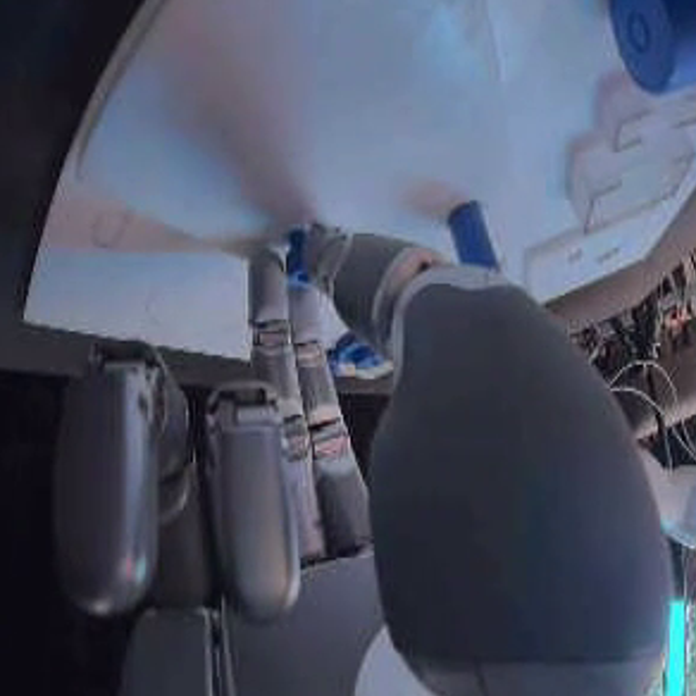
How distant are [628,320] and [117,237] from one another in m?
0.980

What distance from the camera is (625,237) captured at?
20.5 cm

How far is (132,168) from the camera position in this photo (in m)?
0.085

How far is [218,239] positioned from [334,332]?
0.137 metres

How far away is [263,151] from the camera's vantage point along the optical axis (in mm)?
98

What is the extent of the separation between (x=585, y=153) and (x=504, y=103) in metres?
0.065

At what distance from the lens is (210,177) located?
100 millimetres

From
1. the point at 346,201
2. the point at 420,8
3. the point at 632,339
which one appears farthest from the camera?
the point at 632,339

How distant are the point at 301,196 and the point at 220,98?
4.8 centimetres

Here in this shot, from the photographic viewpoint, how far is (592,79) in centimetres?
8.5

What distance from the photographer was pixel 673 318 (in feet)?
3.199

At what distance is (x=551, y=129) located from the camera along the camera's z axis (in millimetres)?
109

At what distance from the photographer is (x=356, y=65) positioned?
0.264 feet

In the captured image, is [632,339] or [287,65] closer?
[287,65]

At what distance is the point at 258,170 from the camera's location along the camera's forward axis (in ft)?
0.341

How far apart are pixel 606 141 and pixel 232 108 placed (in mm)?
151

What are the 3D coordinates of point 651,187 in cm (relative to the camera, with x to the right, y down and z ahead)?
(16.5, -7.5, 11.9)

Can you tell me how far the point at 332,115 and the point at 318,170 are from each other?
20mm

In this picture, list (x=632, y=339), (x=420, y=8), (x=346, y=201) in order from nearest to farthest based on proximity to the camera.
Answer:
(x=420, y=8) → (x=346, y=201) → (x=632, y=339)

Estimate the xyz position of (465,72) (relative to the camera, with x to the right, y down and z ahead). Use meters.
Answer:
(0.036, -0.072, 0.086)

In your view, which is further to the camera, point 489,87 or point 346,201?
point 346,201

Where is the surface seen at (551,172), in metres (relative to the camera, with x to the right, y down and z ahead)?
(0.101, -0.073, 0.133)

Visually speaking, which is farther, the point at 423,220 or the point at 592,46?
the point at 423,220
